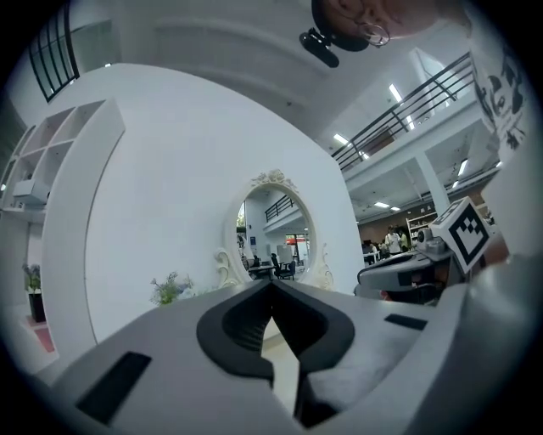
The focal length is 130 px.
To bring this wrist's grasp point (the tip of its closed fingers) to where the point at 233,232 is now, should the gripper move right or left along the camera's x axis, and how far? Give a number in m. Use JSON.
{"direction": "left", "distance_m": 0.169}

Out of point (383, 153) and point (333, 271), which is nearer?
point (333, 271)

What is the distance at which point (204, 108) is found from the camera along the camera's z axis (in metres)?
0.693

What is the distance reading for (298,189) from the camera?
75.9 centimetres

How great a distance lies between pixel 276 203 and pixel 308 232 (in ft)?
0.861

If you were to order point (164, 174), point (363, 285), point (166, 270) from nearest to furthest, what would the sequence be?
point (363, 285) → point (166, 270) → point (164, 174)

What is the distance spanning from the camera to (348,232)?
3.157 ft

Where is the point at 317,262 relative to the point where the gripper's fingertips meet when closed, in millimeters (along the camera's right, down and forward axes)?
(254, 198, 572)

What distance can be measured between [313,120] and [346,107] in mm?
1302

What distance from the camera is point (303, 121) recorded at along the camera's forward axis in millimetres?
4209

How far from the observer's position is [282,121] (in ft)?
3.432

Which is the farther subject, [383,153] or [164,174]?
[383,153]

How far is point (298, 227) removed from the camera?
755 mm

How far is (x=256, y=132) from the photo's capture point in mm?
815

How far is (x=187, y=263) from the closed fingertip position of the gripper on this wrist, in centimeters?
48.3

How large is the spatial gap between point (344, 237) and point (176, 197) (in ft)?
3.561

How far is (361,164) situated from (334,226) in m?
2.788

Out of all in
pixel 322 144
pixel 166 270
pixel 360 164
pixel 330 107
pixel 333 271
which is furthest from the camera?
pixel 322 144

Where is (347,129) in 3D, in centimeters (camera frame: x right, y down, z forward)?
(296.8, -344.2, 400.7)

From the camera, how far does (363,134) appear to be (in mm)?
2738

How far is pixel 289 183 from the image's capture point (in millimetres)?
733

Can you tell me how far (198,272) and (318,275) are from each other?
59.9 cm

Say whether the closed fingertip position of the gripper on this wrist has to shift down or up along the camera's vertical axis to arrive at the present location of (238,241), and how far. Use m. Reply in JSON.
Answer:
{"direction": "down", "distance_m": 0.052}

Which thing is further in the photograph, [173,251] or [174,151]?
[174,151]

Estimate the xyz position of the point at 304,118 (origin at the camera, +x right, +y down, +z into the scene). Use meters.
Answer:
(1.242, -3.756, 4.083)

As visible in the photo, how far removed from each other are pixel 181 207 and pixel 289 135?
100.5cm

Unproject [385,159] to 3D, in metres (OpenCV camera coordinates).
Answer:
(2.446, -1.252, 2.074)
